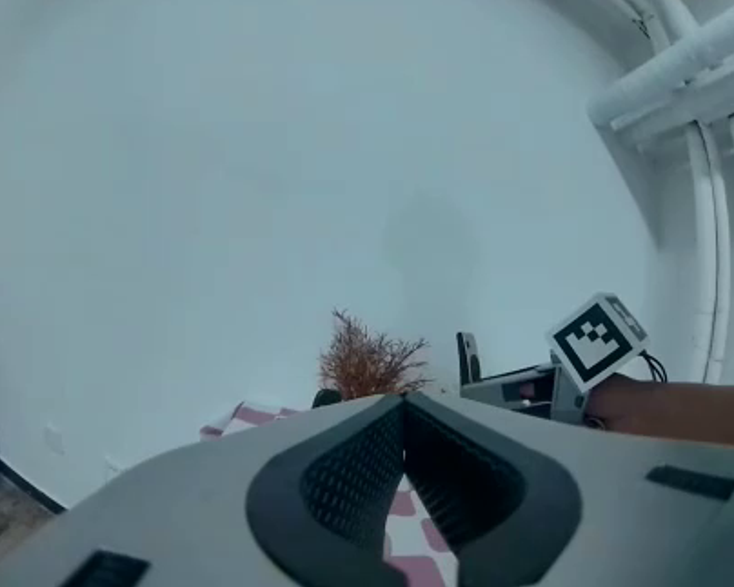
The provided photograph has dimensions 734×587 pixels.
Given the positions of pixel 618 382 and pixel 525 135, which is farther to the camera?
pixel 525 135

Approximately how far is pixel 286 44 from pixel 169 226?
0.59 meters

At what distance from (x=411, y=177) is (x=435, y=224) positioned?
13.8cm

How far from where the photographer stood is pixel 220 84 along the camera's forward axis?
579 mm

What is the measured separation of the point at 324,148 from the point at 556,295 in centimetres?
79.7

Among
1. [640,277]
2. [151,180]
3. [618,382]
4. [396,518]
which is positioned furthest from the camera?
[640,277]

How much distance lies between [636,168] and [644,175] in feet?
0.22

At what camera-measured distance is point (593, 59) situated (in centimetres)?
77.3

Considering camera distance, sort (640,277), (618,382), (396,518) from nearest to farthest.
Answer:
(618,382)
(396,518)
(640,277)

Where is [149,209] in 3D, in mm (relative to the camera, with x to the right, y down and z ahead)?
(-535, -189, 570)

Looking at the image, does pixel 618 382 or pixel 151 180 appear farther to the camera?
pixel 151 180

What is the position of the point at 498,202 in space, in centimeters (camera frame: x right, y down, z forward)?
(37.2, -25.6, 69.4)

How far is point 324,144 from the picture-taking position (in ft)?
2.04

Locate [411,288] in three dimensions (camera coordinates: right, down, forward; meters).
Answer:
(0.108, -0.013, 0.661)

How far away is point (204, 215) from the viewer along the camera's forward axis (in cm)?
59.1

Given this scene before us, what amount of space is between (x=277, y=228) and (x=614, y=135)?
4.566 feet

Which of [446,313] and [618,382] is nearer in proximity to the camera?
[618,382]

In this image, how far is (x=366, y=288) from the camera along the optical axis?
0.65 metres

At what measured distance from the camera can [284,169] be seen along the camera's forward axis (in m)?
0.61

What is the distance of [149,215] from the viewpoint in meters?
0.57

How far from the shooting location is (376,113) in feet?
2.09

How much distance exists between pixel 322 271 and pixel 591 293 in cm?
87.2

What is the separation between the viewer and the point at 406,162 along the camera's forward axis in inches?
25.68
